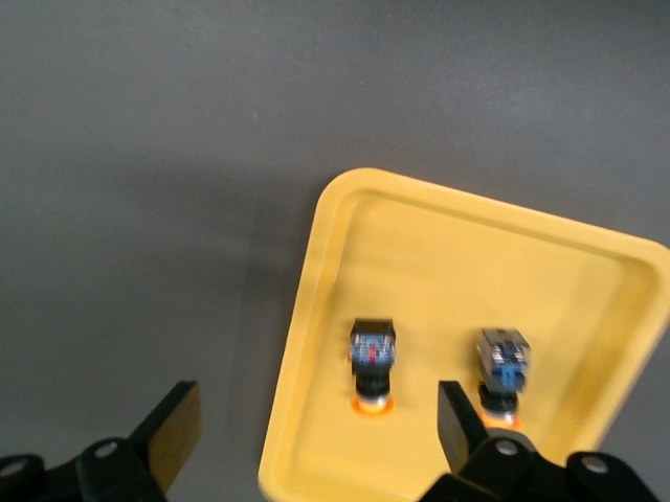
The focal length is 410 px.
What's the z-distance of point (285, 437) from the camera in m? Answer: 0.377
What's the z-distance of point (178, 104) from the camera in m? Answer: 0.312
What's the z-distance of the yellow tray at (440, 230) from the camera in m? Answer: 0.317
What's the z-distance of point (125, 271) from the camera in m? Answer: 0.362
